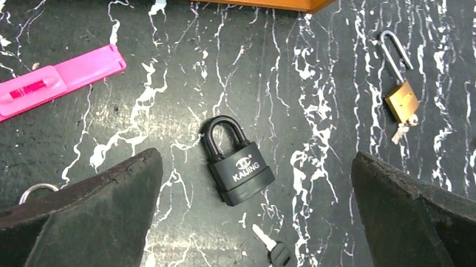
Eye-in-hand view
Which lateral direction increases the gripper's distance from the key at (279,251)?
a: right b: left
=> b
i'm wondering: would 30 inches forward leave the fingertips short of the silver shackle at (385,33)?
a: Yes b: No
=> b
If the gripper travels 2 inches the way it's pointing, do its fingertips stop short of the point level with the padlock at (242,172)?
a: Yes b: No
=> a
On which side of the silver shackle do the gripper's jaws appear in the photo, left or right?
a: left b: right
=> a
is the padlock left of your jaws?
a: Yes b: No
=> a
